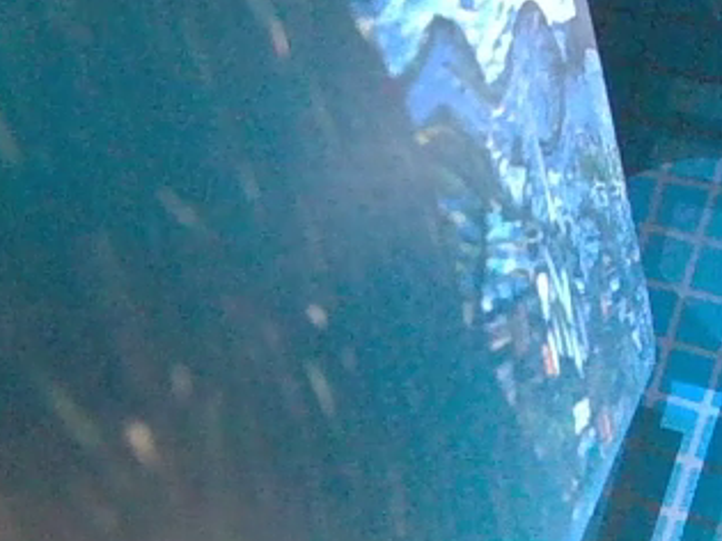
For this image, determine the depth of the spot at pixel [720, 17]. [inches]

The camera is 26.8 inches from the spot at pixel [720, 17].

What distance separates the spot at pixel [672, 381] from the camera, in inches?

The depth is 25.6 inches.

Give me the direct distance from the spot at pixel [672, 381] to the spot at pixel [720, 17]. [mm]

Best guess: 262 millimeters.

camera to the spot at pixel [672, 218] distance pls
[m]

It's 0.667 meters away.

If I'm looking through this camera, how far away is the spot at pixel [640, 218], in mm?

Depth: 670 millimeters.

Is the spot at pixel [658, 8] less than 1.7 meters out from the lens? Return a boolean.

True

